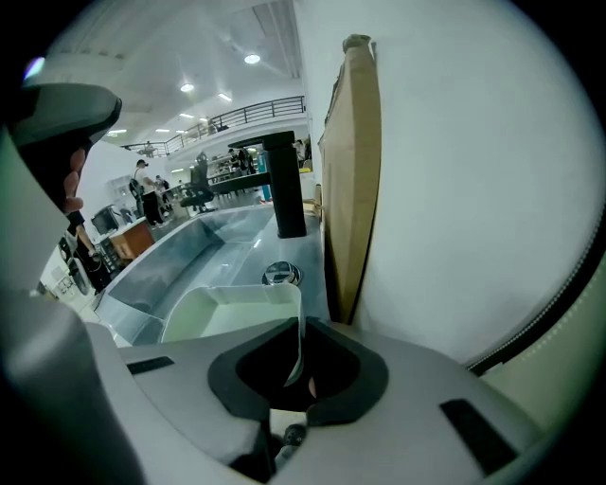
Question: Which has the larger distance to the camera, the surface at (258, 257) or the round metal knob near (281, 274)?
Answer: surface at (258, 257)

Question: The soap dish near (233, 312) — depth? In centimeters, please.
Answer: 14.4

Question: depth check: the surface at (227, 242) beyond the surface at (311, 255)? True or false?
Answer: true

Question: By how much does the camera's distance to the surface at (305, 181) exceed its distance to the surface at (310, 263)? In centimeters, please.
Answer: 96.9

